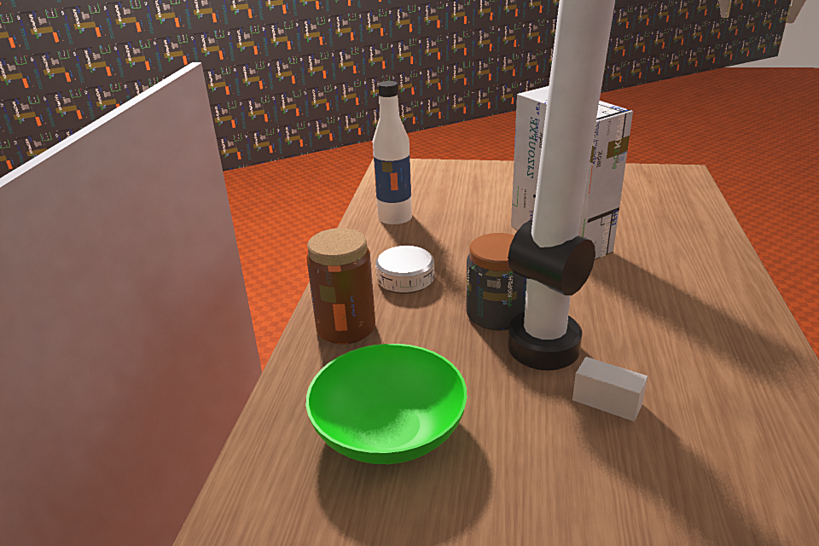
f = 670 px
Prompt: Please estimate how far the jar at pixel [493, 283] lies from the box at pixel [609, 388]. Answer in mm. Use a full sentence.
Response: The distance separating the jar at pixel [493, 283] and the box at pixel [609, 388] is roughly 191 mm.

Prompt: What's the depth to the can at pixel [405, 269], in mm? Use a full sentence.
Response: Along the camera's viewing axis, the can at pixel [405, 269] is 941 mm out.

Prompt: If I'm looking through this camera, how far away is pixel [415, 258], in mm? Use a full sentence.
Response: Judging by eye, pixel [415, 258] is 964 mm from the camera.

Prompt: I need the actual distance from the bowl at pixel [386, 403] to pixel [704, 337], not the on-screen one. Answer in mm. Use a full sentence.
Response: The distance separating the bowl at pixel [386, 403] and pixel [704, 337] is roughly 411 mm.

